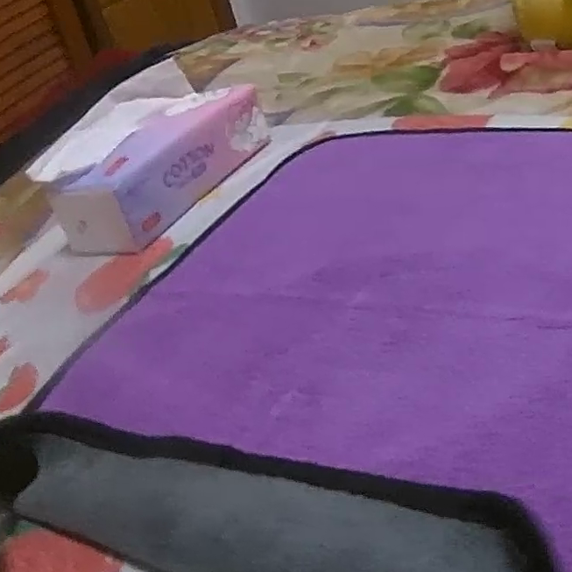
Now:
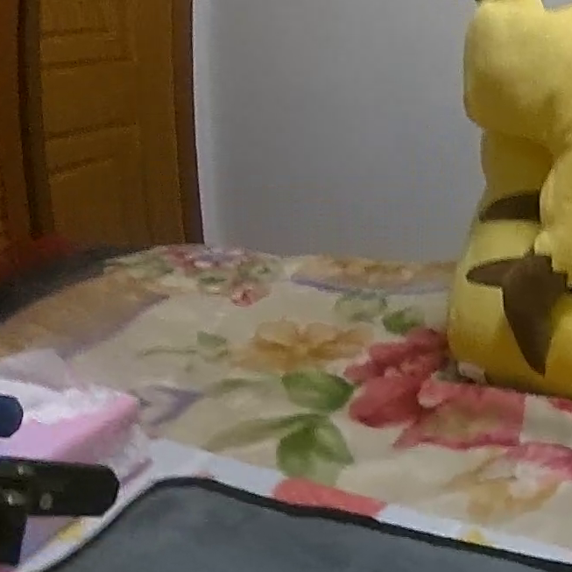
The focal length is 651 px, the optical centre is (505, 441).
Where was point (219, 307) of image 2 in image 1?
[291, 55]
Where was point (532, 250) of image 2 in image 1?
out of view
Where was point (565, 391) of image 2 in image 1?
out of view
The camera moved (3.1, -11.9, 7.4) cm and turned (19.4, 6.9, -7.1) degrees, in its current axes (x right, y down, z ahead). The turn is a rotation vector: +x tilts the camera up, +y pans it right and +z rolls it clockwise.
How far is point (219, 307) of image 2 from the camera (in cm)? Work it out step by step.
In image 1: (291, 55)
Lens distortion: too large to triangulate
Depth ≈ 73.6 cm
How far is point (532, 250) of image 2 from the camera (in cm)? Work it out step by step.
In image 1: out of view, so can't triangulate
Depth ≈ 49.6 cm
